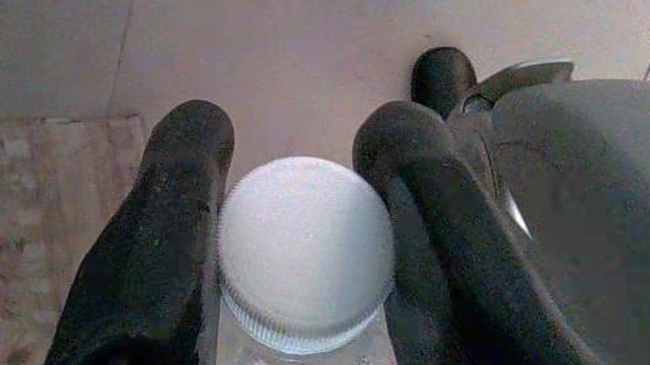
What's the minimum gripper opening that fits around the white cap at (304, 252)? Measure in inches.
Probably around 1.0 inches.

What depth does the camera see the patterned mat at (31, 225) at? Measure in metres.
The depth is 0.696 metres.

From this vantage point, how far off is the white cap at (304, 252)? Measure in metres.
Roughly 0.078 metres.

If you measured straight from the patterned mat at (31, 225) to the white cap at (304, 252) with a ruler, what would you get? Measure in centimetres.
69.3 centimetres or so.

